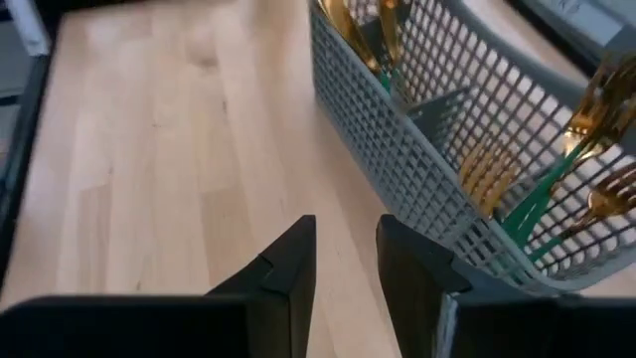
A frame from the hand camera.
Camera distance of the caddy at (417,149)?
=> Roughly 9.5 inches
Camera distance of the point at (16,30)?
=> Roughly 19.9 inches
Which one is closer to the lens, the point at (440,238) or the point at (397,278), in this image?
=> The point at (397,278)
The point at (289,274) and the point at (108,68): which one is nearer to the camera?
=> The point at (289,274)
